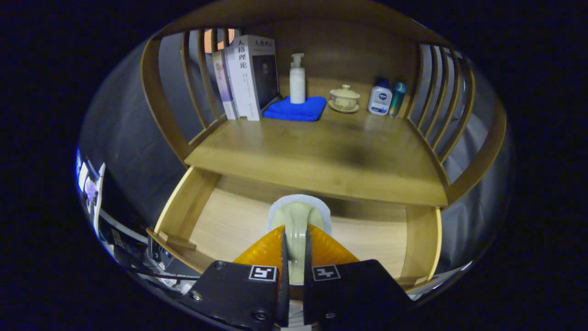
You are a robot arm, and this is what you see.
How far from the camera would you say the white pump bottle at pixel (297, 81) is?

338 mm

Verify: the small white-and-blue bottle at pixel (380, 99) has smaller depth from the camera than the open drawer at pixel (197, 207). Return a boolean.

false

Report the depth value at the saucer at pixel (340, 110).

349 mm

I want to know how far the folded blue cloth at pixel (294, 110) is from pixel (257, 102).

91 mm

